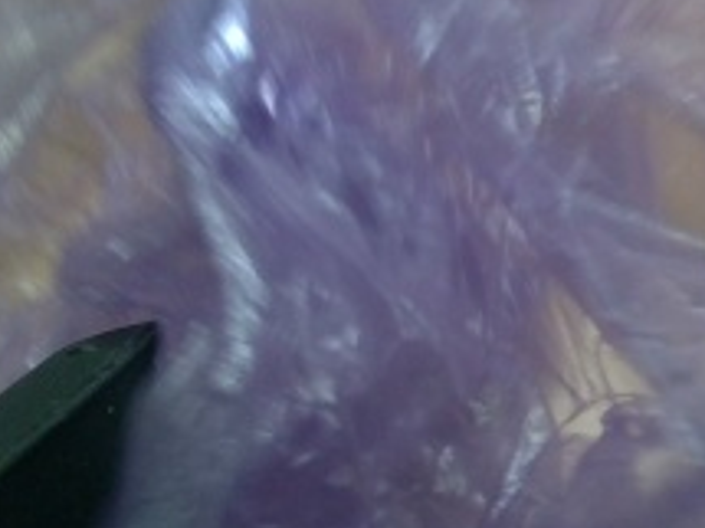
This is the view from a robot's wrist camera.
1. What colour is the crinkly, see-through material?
Translucent purple
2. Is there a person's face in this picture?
No, there is no face in view.
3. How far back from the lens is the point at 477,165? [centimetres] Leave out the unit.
13.7
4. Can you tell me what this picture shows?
It is a blurry close-up of crumpled, shiny purple see-through plastic over a tan surface, with a dark pointed gripper tip at the lower left.
